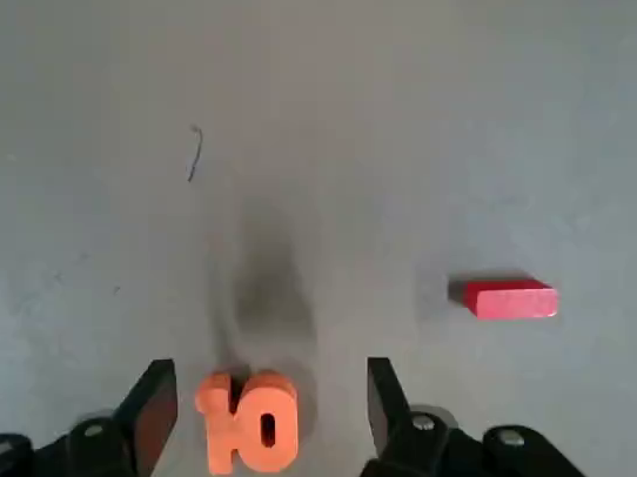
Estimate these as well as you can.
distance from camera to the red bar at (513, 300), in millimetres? From the viewpoint of this photo, the red bar at (513, 300) is 174 millimetres away.
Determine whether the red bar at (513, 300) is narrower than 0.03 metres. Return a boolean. true
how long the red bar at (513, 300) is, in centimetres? Lengthwise, the red bar at (513, 300) comes in at around 3.4 centimetres.
